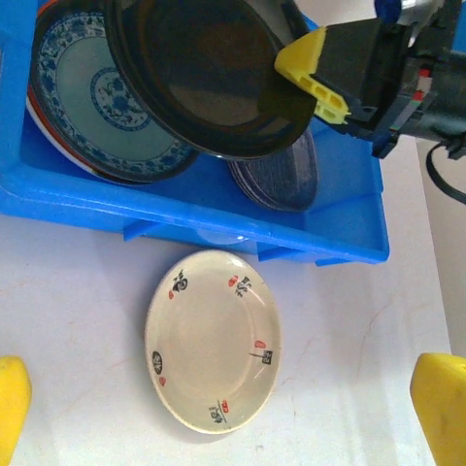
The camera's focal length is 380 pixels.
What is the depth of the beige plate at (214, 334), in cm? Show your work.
Physical size ≈ 14.7 cm
Edge pixels: (213, 250), (213, 433)
Size in pixels = 433 − 250 = 183 px
Distance from the camera = focal length × physical size / size in pixels = 380 × 14.7 / 183 = 30.5 cm
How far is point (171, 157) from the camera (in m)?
0.314
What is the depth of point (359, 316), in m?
0.502
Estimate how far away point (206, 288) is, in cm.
34.2
